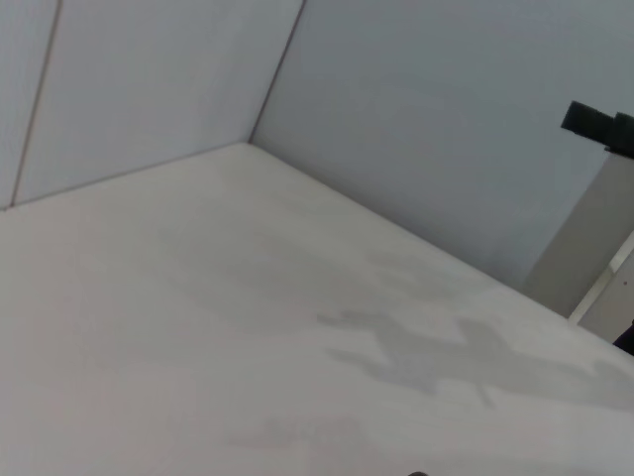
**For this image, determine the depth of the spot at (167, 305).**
41 cm.

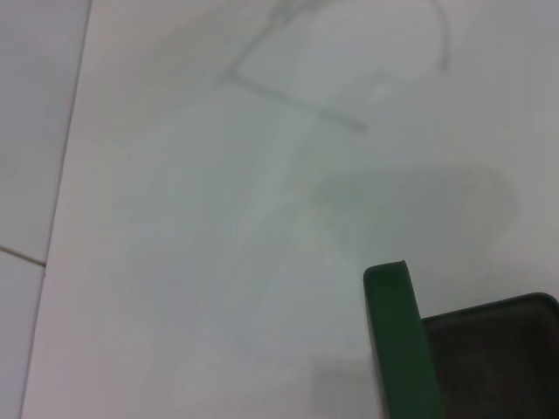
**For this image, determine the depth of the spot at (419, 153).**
31 cm.

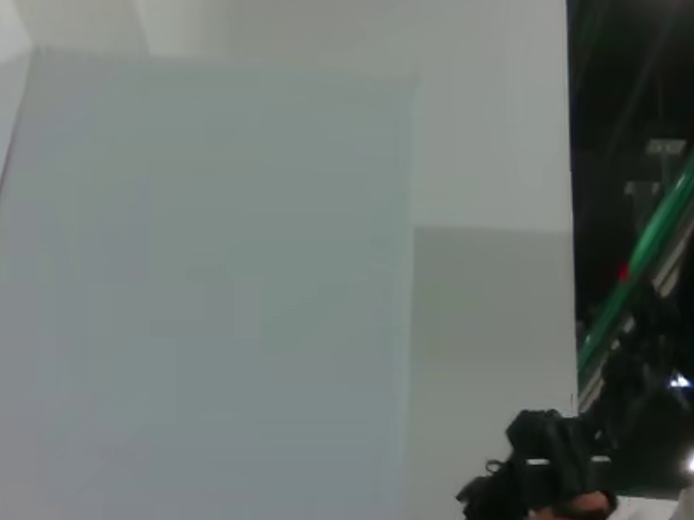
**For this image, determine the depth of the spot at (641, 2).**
428 cm.

